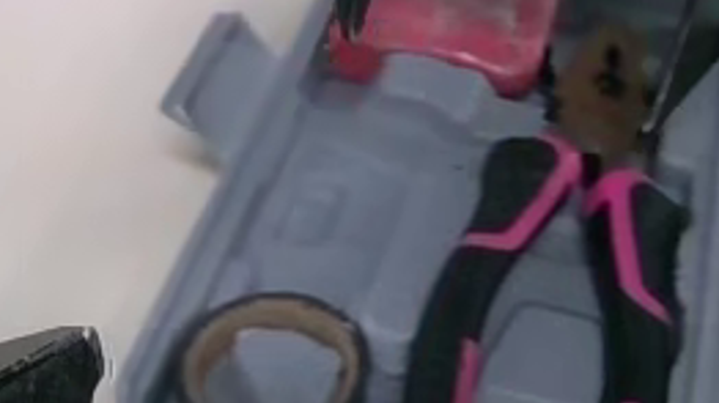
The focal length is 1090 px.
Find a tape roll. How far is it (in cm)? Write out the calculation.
Pixel: (273, 311)
Opposite edges: (179, 374), (366, 374)
Size in pixels = 366 - 179 = 187 px
Physical size ≈ 4.1 cm
Depth = focal length × physical size / size in pixels = 1090 × 4.1 / 187 = 23.9 cm
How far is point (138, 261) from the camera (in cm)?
26.8
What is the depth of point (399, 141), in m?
0.29
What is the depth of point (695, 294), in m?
0.25
